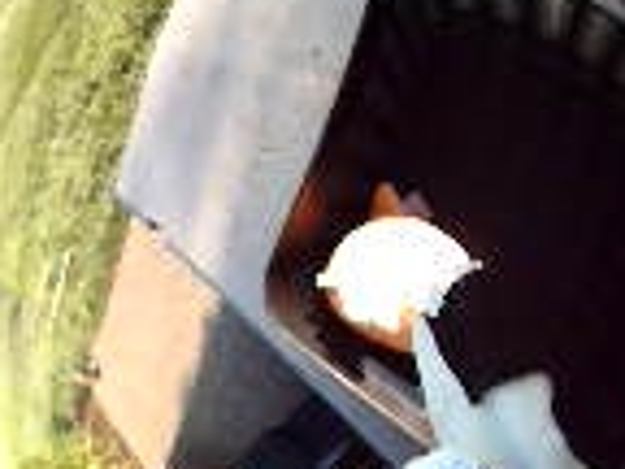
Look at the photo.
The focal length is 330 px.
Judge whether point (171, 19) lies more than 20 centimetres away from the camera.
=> Yes.
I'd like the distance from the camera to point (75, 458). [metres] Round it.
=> 1.35 metres or so.
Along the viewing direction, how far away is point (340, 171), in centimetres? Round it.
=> Its depth is about 27 centimetres.
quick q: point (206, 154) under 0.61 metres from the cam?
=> Yes.
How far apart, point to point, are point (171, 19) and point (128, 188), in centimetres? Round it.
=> Close to 31 centimetres.
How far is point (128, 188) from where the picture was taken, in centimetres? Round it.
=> 55 centimetres.
